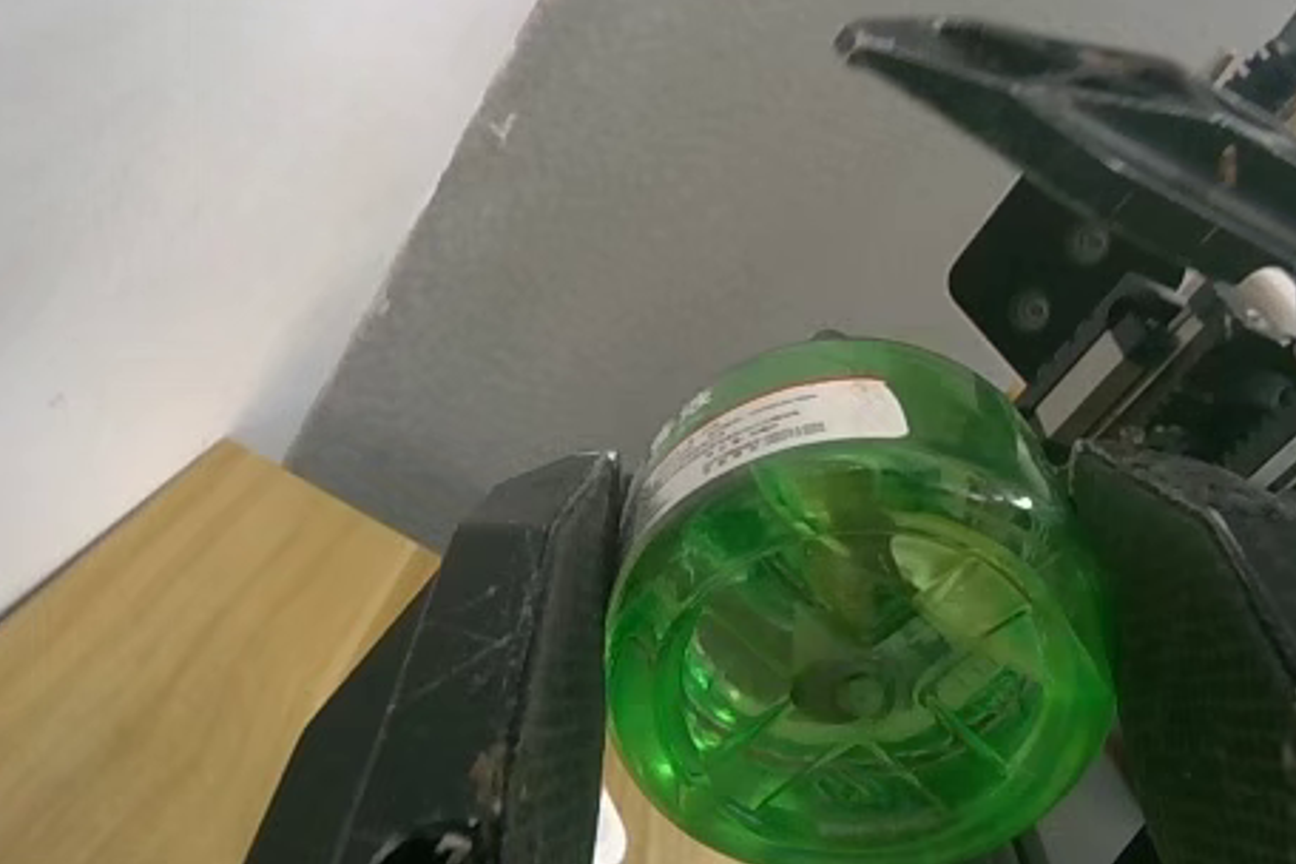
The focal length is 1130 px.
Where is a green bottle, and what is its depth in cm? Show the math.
Pixel: (859, 652)
Edge pixels: (609, 609), (1101, 609)
Apparent size = 1101 - 609 = 492 px
Physical size ~ 4.0 cm
Distance = focal length * physical size / apparent size = 1130 * 4.0 / 492 = 9.2 cm
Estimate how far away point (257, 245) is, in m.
0.396
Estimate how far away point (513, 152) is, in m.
0.620
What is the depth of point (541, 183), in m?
0.629
